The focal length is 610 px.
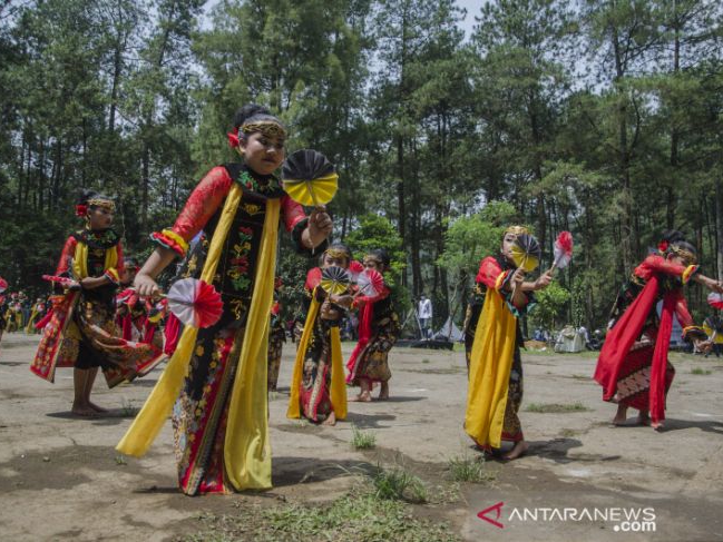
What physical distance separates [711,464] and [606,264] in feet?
97.0

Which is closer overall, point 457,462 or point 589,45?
point 457,462

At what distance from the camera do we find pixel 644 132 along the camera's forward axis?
2631cm

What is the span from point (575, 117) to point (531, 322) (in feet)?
33.1

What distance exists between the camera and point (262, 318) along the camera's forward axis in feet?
11.5

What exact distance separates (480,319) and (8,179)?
4095 cm

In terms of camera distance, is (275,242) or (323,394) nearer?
(275,242)

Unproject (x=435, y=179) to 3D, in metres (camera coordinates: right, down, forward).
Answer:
(4.30, -5.35, 35.62)

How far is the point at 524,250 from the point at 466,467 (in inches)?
62.2

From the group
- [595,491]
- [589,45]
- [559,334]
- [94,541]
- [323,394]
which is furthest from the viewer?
[589,45]

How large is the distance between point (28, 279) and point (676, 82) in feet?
104

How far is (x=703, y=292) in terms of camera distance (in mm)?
41782

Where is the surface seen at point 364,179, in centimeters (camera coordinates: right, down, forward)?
(19, -531, 3523)

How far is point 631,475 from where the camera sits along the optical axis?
3854 millimetres

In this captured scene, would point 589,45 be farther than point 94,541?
Yes

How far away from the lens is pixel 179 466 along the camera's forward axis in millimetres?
3203

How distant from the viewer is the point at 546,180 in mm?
26427

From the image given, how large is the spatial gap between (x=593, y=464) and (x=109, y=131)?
31.0m

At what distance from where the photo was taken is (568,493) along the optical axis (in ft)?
11.0

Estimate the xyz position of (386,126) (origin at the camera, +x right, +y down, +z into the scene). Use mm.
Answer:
(1263, -7507, 31448)

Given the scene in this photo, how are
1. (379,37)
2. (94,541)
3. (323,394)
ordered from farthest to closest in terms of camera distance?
(379,37) > (323,394) > (94,541)

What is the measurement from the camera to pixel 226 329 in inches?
136

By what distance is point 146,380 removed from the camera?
906cm
